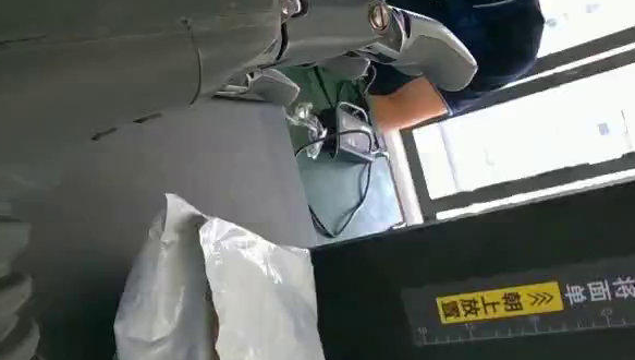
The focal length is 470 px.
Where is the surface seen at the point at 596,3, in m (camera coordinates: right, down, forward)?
(1.224, -0.775, 1.951)

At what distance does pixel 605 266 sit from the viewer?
0.991 ft

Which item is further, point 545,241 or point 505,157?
point 505,157

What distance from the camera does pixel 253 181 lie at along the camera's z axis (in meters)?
0.42

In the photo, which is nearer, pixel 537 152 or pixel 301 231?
pixel 301 231

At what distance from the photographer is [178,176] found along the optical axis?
1.106ft

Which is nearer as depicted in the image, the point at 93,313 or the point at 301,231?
the point at 93,313

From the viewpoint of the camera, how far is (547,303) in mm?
321

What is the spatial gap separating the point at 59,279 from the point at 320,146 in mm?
349

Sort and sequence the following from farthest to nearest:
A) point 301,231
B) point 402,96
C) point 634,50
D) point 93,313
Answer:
point 634,50
point 402,96
point 301,231
point 93,313

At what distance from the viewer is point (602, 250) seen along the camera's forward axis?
0.992 ft

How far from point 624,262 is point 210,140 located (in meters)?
0.32

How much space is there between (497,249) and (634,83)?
7.003 feet

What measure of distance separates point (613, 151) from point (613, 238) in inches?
83.42

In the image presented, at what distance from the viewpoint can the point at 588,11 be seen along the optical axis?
1.97 metres

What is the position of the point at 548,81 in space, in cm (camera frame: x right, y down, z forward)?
(109.1, -46.7, 212.1)

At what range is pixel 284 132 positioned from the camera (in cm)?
48.0

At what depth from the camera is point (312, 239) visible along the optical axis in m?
0.48

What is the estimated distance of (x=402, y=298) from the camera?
1.232 feet

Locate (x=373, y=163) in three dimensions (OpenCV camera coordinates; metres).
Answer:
(0.088, -0.026, 0.727)

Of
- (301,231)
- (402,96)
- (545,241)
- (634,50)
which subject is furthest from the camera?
(634,50)

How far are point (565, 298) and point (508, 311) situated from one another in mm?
42

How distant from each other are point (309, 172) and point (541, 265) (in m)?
0.28
